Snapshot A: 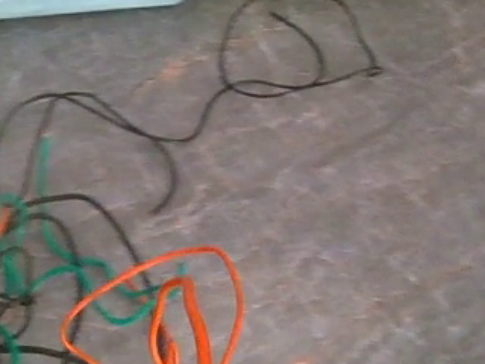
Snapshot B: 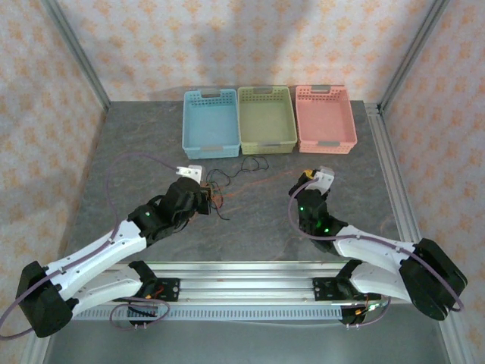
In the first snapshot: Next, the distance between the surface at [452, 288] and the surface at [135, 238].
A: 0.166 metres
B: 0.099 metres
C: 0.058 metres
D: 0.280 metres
A
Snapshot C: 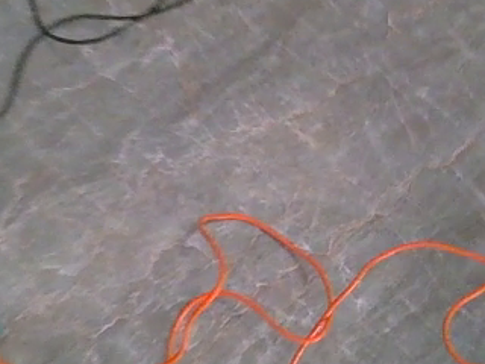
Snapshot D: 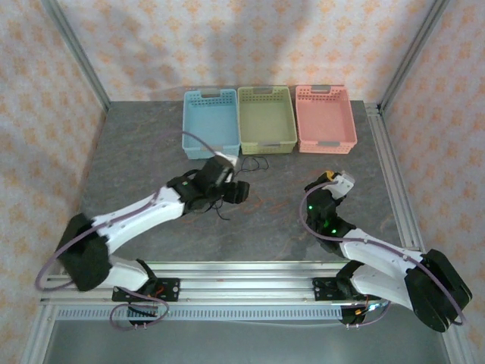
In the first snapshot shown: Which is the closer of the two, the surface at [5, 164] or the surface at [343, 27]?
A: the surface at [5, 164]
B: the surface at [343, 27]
A
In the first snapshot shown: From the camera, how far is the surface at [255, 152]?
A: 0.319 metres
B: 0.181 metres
A
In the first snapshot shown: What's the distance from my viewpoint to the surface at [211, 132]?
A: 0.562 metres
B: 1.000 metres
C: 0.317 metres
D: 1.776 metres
C
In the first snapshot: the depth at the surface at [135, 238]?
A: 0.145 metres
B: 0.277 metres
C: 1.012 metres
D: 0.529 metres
B
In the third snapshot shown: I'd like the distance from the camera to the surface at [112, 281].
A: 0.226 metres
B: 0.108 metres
A
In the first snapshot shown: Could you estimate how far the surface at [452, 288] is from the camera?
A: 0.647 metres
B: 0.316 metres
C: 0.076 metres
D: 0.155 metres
B
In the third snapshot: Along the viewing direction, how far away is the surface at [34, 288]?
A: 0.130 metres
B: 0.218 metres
B
